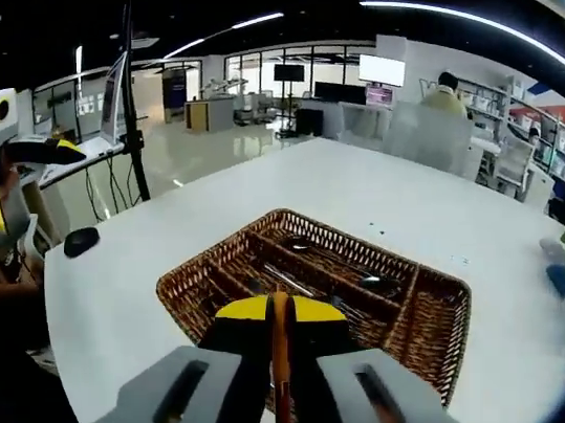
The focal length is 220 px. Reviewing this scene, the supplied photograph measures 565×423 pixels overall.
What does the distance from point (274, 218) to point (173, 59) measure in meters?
7.24

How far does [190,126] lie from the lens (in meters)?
4.91

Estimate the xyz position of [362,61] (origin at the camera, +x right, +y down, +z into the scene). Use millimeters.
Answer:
(1026, -1878, 2188)

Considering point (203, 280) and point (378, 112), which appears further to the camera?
point (378, 112)

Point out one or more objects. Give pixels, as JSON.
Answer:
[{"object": "slim utensil", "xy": [280, 373]}, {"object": "wicker tray", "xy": [438, 357]}]

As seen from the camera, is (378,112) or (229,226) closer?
(229,226)

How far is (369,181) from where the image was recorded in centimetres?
62.3

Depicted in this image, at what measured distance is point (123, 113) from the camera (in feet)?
1.74

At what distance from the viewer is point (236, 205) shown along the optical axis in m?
0.50

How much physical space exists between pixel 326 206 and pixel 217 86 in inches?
221.81

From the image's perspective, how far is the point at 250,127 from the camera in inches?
206.69

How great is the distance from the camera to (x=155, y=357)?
0.19 meters

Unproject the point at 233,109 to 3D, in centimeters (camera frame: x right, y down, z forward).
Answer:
(-119.6, -248.1, 488.7)

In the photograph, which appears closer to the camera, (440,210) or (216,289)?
(216,289)

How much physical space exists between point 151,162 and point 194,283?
142.01 inches

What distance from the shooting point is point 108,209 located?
193.9 centimetres

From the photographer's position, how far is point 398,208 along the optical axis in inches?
19.58

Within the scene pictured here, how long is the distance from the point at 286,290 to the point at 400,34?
213.54 inches
